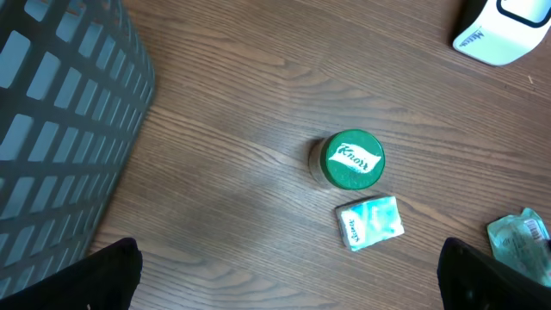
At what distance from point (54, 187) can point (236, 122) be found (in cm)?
21.4

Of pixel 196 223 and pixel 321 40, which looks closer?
pixel 196 223

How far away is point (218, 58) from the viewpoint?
1.234 ft

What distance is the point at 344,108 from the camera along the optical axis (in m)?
0.387

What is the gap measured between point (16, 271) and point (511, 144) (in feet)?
1.889

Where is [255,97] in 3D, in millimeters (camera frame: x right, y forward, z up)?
(-28, 377, 78)

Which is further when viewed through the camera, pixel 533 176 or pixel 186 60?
pixel 533 176

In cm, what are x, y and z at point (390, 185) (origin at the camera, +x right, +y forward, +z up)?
(15.8, 38.6, -4.1)

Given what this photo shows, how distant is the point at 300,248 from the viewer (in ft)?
1.207

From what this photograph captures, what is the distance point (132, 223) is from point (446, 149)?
438mm

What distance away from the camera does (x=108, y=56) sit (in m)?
0.208

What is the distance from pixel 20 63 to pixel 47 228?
0.441 feet

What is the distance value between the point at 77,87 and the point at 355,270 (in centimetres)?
36.4

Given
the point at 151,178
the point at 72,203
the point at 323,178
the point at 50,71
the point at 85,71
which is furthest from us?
the point at 151,178

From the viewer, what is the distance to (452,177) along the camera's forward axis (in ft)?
1.296

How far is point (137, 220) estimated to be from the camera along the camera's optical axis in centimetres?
35.1

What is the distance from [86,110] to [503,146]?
1.688ft

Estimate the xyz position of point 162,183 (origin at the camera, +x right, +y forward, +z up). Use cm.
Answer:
(-14.6, 35.7, -3.6)

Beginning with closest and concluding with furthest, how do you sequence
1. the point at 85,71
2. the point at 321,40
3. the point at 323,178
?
the point at 85,71, the point at 323,178, the point at 321,40

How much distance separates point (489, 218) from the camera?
1.299ft

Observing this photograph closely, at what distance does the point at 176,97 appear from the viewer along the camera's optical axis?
36.7 centimetres

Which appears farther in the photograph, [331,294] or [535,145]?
[535,145]

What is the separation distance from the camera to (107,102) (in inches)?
9.00
